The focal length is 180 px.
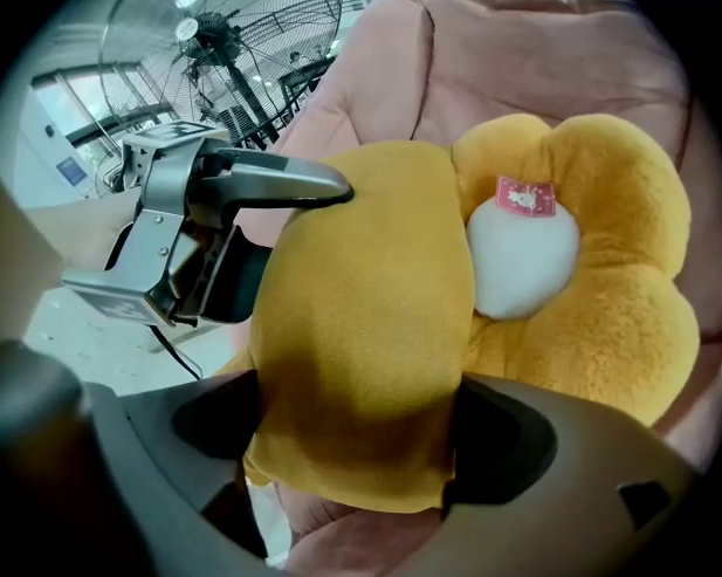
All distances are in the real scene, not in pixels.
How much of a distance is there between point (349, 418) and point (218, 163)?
0.523ft

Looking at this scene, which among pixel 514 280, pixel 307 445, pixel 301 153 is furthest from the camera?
pixel 301 153

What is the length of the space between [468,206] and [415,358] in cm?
17.1

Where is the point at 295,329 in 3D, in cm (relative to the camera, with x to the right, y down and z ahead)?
(-3.1, 1.9, 7.9)

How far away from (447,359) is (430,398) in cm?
2.1

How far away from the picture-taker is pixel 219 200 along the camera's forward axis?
0.083 m

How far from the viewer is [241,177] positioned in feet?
0.244

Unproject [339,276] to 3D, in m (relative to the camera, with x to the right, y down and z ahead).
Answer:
(-0.010, -0.005, 0.081)

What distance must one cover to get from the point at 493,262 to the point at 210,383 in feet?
0.667

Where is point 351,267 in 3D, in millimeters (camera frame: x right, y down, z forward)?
(-4, -10, 81)

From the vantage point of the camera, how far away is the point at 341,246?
8.5 cm

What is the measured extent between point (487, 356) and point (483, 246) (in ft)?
0.298

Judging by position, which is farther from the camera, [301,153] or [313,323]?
[301,153]

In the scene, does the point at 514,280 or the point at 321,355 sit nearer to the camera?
the point at 321,355

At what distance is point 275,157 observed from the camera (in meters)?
0.081

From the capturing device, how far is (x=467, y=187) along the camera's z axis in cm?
15.4

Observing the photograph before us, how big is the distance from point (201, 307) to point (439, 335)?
15.1cm

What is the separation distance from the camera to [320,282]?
3.21 inches

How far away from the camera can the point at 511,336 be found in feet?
0.360

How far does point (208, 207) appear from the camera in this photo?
8.5 cm

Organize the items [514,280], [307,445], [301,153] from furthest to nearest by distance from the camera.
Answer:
[301,153] > [514,280] > [307,445]

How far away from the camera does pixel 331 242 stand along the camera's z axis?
8.6cm
